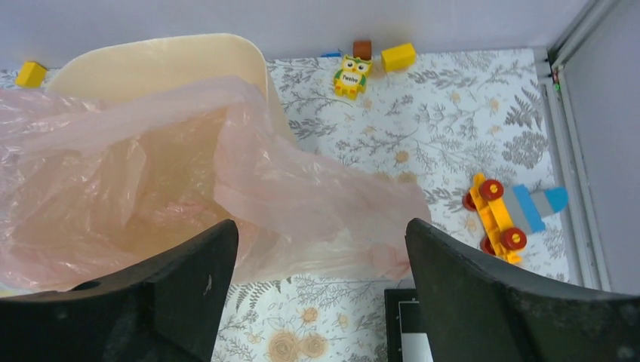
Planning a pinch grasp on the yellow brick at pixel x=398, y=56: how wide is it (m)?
My estimate is 0.038 m.
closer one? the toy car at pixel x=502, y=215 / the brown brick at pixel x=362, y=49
The toy car, I think.
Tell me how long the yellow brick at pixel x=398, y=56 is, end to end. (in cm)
5.6 cm, roughly.
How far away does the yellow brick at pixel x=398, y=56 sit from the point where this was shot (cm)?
I'd estimate 52.1 cm.
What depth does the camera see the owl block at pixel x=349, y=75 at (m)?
It's 0.530 m away.
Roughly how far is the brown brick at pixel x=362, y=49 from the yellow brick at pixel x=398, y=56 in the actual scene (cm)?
They're about 5.9 cm apart.
